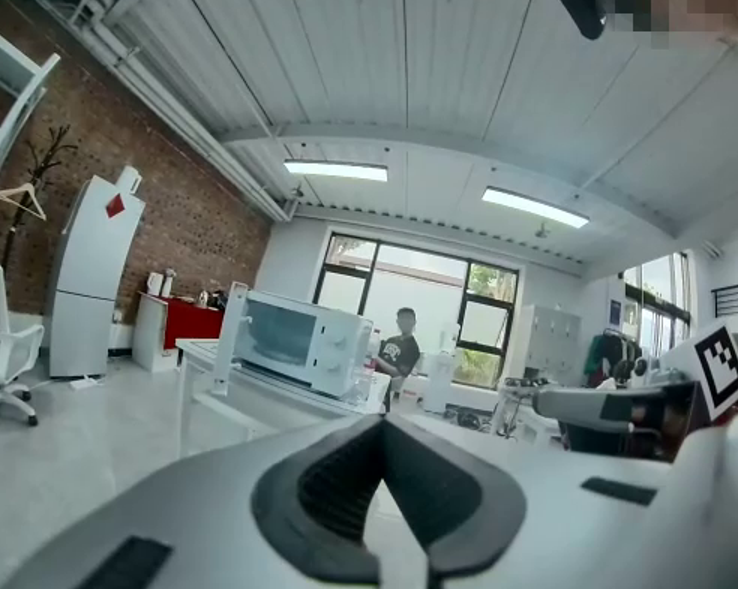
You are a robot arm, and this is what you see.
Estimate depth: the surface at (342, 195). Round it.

~336 cm.

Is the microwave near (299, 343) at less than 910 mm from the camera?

Yes.

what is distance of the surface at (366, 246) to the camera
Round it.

~401 cm.

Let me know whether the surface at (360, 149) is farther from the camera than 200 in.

No.

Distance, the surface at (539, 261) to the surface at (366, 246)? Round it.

~300 cm.

